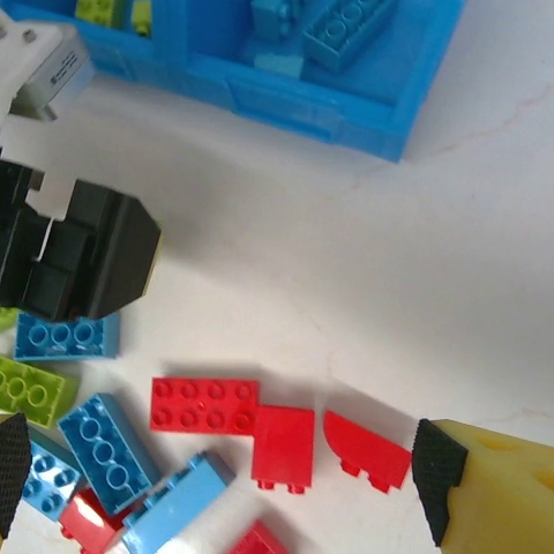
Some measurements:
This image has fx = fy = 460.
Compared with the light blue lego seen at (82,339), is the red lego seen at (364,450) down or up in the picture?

Down.

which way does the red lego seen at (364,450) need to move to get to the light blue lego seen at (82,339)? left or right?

Left.

